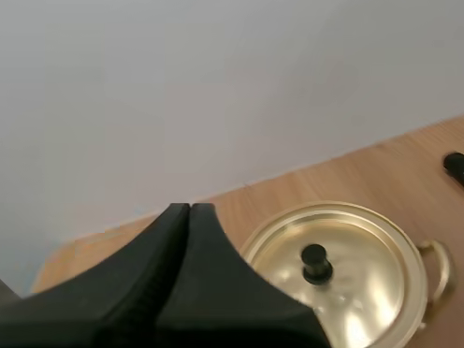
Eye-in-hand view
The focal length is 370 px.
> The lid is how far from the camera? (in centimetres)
32.5
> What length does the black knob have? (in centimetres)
3.3
